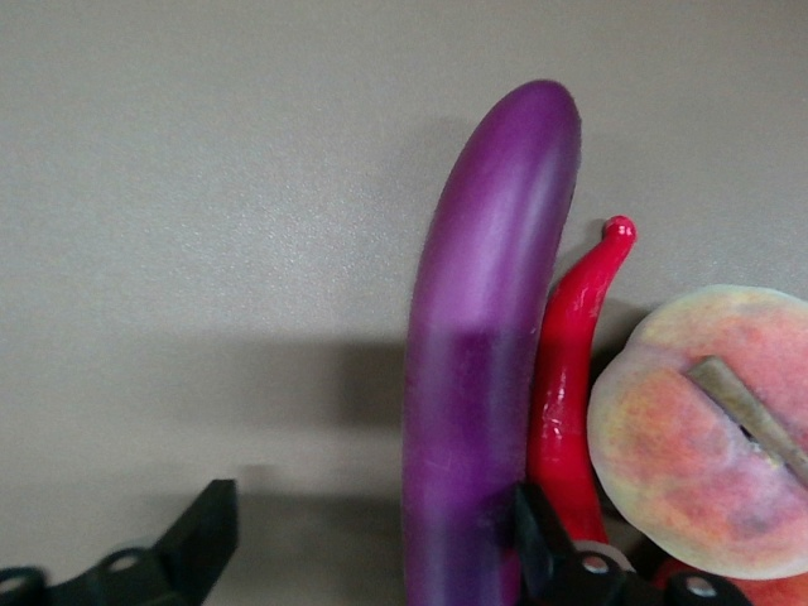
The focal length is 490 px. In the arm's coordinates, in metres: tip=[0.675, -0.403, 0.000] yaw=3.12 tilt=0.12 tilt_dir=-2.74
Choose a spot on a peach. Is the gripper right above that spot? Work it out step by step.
Peach: at (679, 470)
Going straight down, the gripper lands at: (376, 485)
Gap right in the image ≈ 0.076 m
Gap up in the image ≈ 0.022 m
Image right, in the arm's axes = (cos(yaw), sin(yaw)) = (cos(3.12), sin(3.12)) = (-1.000, 0.022)
Image up, in the arm's axes = (-sin(yaw), cos(yaw)) = (-0.022, -1.000)
Move = gap right * image right + gap up * image up = 0.076 * (-1.000, 0.022) + 0.022 * (-0.022, -1.000) = (-0.076, -0.020) m
Target = tip + move = (0.675, -0.403) + (-0.076, -0.020) = (0.599, -0.423) m
Length of the move = sqrt((-0.076)^2 + (-0.020)^2) = 0.079 m
Lined up (within 0.02 m)? 0.079 >= 0.02, so no
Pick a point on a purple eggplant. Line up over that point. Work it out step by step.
Purple eggplant: at (503, 207)
Going straight down, the gripper lands at: (376, 485)
Gap right in the image ≈ 0.032 m
Gap up in the image ≈ 0.089 m
Image right, in the arm's axes = (cos(yaw), sin(yaw)) = (cos(3.12), sin(3.12)) = (-1.000, 0.022)
Image up, in the arm's axes = (-sin(yaw), cos(yaw)) = (-0.022, -1.000)
Move = gap right * image right + gap up * image up = 0.032 * (-1.000, 0.022) + 0.089 * (-0.022, -1.000) = (-0.034, -0.088) m
Target = tip + move = (0.675, -0.403) + (-0.034, -0.088) = (0.641, -0.491) m
Length of the move = sqrt((-0.034)^2 + (-0.088)^2) = 0.094 m
Already lined up (within 0.02 m)? 0.094 >= 0.02, so no
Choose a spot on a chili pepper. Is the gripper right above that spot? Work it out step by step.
Chili pepper: at (559, 466)
Going straight down, the gripper lands at: (376, 485)
Gap right in the image ≈ 0.057 m
Gap up in the image ≈ 0.012 m
Image right, in the arm's axes = (cos(yaw), sin(yaw)) = (cos(3.12), sin(3.12)) = (-1.000, 0.022)
Image up, in the arm's axes = (-sin(yaw), cos(yaw)) = (-0.022, -1.000)
Move = gap right * image right + gap up * image up = 0.057 * (-1.000, 0.022) + 0.012 * (-0.022, -1.000) = (-0.057, -0.011) m
Target = tip + move = (0.675, -0.403) + (-0.057, -0.011) = (0.618, -0.414) m
Length of the move = sqrt((-0.057)^2 + (-0.011)^2) = 0.058 m
Lined up (within 0.02 m)? 0.058 >= 0.02, so no
